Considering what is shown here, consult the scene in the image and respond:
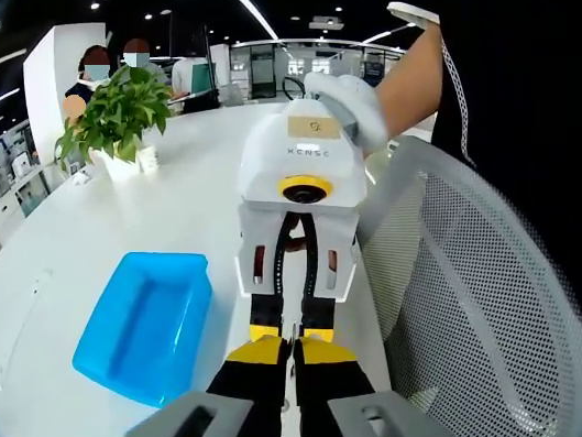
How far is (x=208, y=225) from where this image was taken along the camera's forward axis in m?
0.37

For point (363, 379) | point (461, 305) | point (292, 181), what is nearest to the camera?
point (363, 379)

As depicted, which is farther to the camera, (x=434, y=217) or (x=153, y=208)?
(x=153, y=208)

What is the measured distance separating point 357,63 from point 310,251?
5.63 meters

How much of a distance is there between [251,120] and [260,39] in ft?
15.91

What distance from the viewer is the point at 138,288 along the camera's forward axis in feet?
0.80

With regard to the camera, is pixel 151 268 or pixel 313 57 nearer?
pixel 151 268

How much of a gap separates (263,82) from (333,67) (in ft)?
5.35

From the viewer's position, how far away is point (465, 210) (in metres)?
0.20

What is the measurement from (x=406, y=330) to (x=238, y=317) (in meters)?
0.19

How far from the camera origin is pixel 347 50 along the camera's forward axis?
4152 millimetres

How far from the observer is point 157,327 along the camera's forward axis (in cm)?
21.0

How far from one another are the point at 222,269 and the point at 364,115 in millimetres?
251

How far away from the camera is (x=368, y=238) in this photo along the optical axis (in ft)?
1.19

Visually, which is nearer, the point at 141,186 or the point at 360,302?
the point at 360,302

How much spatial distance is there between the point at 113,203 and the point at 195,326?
459 millimetres

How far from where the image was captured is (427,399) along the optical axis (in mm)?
139

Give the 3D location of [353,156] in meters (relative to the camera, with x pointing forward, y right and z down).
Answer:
(0.104, 0.029, -0.029)

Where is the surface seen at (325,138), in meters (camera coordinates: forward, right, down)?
(0.103, 0.016, -0.037)

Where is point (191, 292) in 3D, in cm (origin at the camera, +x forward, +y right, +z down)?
(20.2, -9.6, 7.0)

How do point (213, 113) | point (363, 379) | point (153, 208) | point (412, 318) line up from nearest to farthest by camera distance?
point (363, 379)
point (412, 318)
point (153, 208)
point (213, 113)

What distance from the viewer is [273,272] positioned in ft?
0.50

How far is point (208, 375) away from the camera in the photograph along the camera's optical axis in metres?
0.17
